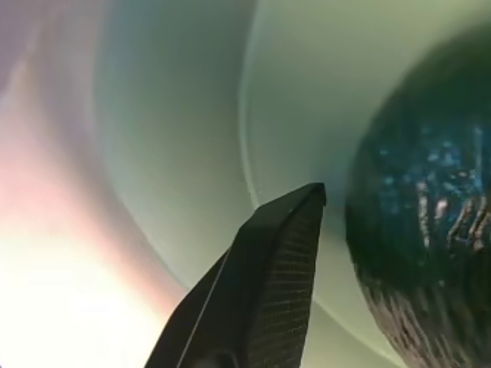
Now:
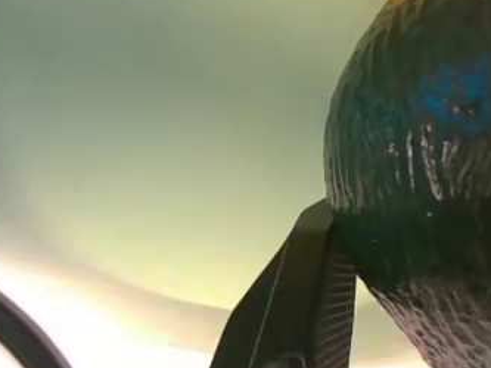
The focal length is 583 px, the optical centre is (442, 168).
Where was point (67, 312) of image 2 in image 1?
hidden
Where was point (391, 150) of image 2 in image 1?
moved
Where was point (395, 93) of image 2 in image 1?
moved
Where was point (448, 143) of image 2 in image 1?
moved
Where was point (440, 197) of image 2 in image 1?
moved
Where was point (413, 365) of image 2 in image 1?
out of view
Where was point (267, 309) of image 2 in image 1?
on the gripper
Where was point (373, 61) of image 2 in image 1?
on the gripper
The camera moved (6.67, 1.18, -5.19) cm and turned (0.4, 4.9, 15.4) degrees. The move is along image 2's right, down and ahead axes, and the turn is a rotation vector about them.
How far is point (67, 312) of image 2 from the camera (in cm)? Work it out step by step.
Match in image 1: hidden, so can't triangulate
Depth: about 19.2 cm
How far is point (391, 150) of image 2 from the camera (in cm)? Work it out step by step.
Match in image 1: it moved, so can't triangulate
Depth: about 8.6 cm
